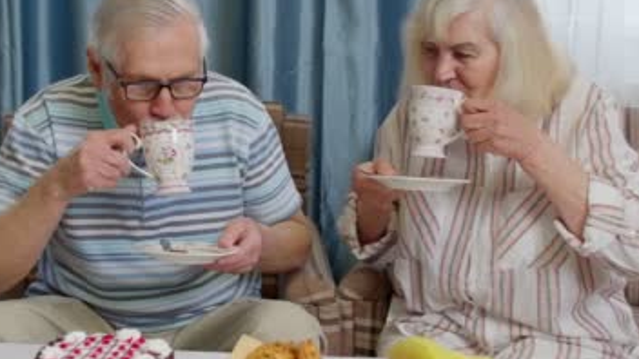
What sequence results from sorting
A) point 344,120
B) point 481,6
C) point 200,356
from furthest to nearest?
point 344,120, point 481,6, point 200,356

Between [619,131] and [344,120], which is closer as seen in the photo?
[619,131]

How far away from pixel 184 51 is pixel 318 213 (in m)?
0.96

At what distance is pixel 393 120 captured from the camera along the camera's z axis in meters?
2.09

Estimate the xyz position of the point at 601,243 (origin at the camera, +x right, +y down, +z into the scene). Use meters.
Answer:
(0.44, 0.10, 1.78)

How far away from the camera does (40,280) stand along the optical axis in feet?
6.80

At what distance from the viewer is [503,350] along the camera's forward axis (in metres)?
1.91

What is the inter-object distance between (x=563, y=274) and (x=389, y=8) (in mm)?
1007

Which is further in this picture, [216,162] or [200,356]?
[216,162]

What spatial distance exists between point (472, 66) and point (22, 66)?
4.18ft

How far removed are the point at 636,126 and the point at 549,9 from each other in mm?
399

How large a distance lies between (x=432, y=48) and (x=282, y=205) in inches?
16.2

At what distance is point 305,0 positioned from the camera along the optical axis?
2650mm

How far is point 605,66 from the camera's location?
2721 mm

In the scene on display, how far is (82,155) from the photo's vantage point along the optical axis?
5.58 ft

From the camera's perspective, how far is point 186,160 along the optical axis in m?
1.70

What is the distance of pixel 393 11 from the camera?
2.70 metres

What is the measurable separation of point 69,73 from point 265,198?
93 cm

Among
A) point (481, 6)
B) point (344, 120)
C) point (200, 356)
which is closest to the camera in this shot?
point (200, 356)

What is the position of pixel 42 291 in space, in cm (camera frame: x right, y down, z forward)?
(-50, 20, 206)

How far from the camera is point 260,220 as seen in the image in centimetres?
207

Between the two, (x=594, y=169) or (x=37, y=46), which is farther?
(x=37, y=46)

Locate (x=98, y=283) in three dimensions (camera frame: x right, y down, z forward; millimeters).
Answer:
(-386, 182, 1991)
